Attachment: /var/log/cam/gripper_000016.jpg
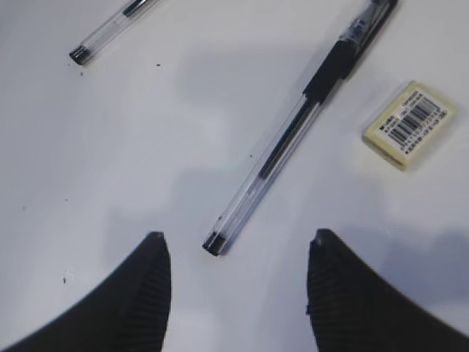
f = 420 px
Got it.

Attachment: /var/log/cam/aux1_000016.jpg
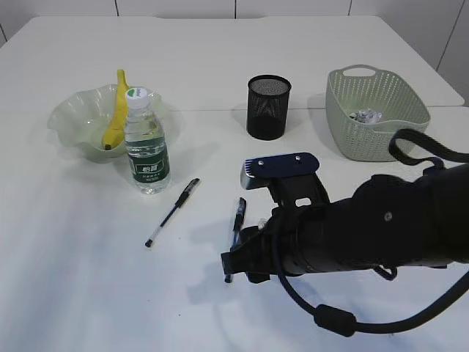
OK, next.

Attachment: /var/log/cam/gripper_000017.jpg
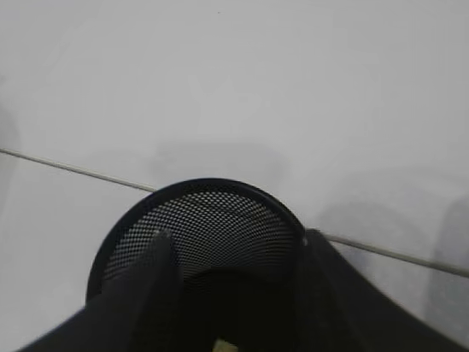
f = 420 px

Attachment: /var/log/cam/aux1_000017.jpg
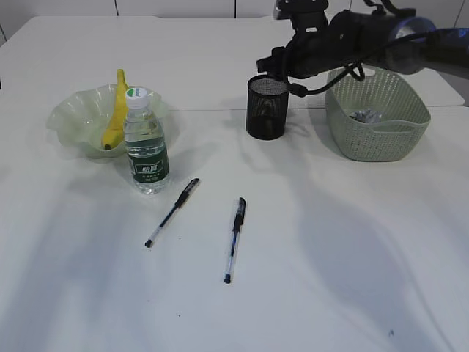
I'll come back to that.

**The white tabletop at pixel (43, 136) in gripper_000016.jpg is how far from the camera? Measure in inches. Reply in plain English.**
From where the picture was taken, the white tabletop at pixel (43, 136) in gripper_000016.jpg is about 8.9 inches away.

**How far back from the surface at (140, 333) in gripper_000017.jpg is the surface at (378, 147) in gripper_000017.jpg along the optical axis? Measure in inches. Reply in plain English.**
Relative to the camera, the surface at (378, 147) in gripper_000017.jpg is deeper than the surface at (140, 333) in gripper_000017.jpg by 8.9 inches.

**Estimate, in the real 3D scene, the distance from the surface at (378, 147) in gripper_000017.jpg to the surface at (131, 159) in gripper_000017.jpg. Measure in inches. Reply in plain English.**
Going straight from the surface at (378, 147) in gripper_000017.jpg to the surface at (131, 159) in gripper_000017.jpg covers 7.1 inches.

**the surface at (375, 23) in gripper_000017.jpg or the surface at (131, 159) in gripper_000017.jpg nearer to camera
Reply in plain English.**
Of the surface at (375, 23) in gripper_000017.jpg and the surface at (131, 159) in gripper_000017.jpg, the lower depth value goes to the surface at (131, 159) in gripper_000017.jpg.

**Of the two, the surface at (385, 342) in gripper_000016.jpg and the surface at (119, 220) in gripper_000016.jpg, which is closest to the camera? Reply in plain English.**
The nearer to the camera, of the surface at (385, 342) in gripper_000016.jpg and the surface at (119, 220) in gripper_000016.jpg, is the surface at (385, 342) in gripper_000016.jpg.

